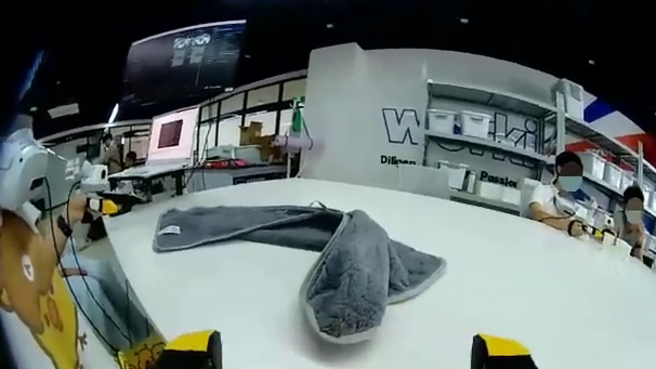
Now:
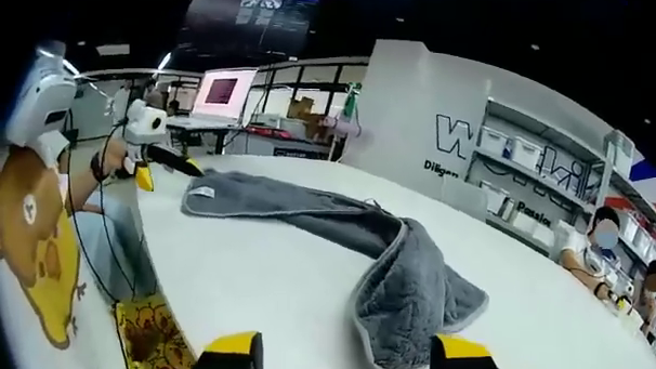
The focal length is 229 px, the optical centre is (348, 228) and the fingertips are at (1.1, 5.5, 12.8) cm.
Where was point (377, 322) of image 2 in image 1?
[321, 299]
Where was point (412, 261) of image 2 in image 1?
[349, 242]
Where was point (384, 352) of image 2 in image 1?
[327, 320]
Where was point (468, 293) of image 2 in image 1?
[424, 263]
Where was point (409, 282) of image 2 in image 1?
[345, 260]
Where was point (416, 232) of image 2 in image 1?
[355, 218]
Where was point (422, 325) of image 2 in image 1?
[360, 292]
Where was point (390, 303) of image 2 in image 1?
[331, 282]
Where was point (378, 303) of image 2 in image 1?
[322, 284]
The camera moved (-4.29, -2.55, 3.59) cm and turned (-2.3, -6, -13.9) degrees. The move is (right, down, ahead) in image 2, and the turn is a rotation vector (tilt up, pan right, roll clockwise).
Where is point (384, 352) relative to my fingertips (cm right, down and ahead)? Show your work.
Same point in image 1: (327, 320)
Lens distortion: too large to triangulate
Estimated depth ≈ 15.2 cm
Right of the camera ≈ 2.8 cm
Down from the camera ≈ 9.3 cm
Offset = (right, down, depth) - fingertips = (2.8, 9.3, 15.2) - (1.1, 5.5, 12.8) = (1.7, 3.8, 2.4) cm
Between the fingers? no
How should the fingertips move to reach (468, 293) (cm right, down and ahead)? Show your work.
Same point in image 1: (424, 263)
Lens distortion: too large to triangulate
Estimated depth ≈ 30.7 cm
Right of the camera ≈ 18.5 cm
Down from the camera ≈ 10.1 cm
Offset = (right, down, depth) - fingertips = (18.5, 10.1, 30.7) - (1.1, 5.5, 12.8) = (17.4, 4.6, 17.9) cm
Between the fingers? no
